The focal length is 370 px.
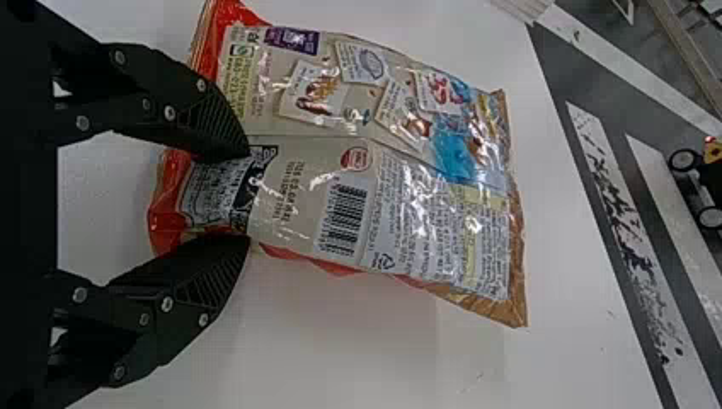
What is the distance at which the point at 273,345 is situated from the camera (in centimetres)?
18.5

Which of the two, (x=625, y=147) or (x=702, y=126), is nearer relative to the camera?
(x=625, y=147)

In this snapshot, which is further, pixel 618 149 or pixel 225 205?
pixel 618 149

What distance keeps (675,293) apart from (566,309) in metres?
2.433

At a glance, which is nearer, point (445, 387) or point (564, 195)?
point (445, 387)

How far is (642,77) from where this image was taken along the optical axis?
3825mm

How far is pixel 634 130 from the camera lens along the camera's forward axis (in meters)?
2.971

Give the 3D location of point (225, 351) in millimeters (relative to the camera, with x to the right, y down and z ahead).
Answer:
(-67, 70, 174)

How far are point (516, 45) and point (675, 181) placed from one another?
3.310m

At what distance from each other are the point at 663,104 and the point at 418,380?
4.803 m

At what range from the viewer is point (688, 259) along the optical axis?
241.2 cm

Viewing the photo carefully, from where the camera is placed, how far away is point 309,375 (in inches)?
7.37

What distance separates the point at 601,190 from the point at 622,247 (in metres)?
0.373

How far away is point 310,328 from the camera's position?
19.9cm

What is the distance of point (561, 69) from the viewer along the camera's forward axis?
106.92 inches

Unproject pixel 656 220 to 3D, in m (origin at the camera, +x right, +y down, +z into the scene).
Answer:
(1.911, 0.118, 2.418)

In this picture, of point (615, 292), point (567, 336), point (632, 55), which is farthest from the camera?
point (632, 55)

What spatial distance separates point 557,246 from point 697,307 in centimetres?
259.7

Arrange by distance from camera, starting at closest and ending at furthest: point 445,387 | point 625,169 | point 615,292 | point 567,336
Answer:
point 445,387
point 567,336
point 615,292
point 625,169

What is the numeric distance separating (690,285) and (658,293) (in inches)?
18.47

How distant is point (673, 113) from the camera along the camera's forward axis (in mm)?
3832

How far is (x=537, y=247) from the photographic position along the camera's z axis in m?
0.334

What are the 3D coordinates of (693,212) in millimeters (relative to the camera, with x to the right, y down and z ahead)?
(2550, 72, 2858)
